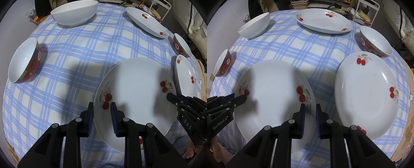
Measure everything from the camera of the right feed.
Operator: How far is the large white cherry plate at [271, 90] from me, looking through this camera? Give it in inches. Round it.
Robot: 6 inches.
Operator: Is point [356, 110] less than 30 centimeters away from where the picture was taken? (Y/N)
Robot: Y.
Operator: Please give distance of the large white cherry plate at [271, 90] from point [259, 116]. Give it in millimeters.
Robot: 65 millimeters.
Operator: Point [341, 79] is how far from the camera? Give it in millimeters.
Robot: 136 millimeters.
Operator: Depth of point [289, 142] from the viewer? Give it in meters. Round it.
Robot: 0.05 meters.
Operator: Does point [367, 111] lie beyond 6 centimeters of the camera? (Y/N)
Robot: Y.
